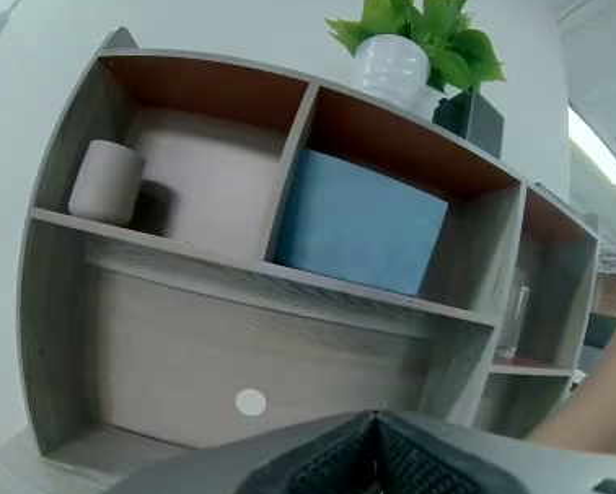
(1) I want to know how far pixel [313, 282] is from the camera. Report lengths in m.
Solution: 0.24 m
(2) Pixel [320, 90] vs pixel [276, 392]: is the first one farther from the camera? Reply YES or NO.
Solution: NO
(3) Quick one: depth of pixel [418, 374] (m)?
Solution: 0.37 m
(4) depth from camera for the shelf seen at [220, 286]
Report lengths in m.
Solution: 0.36 m
(5) Pixel [502, 119] — depth (m)?
Solution: 0.31 m
(6) Pixel [431, 220] is how far from the camera (m)?
Solution: 0.32 m
(7) Please report the distance between the lens and pixel [538, 411]. Report lengths in m.
Solution: 0.27 m
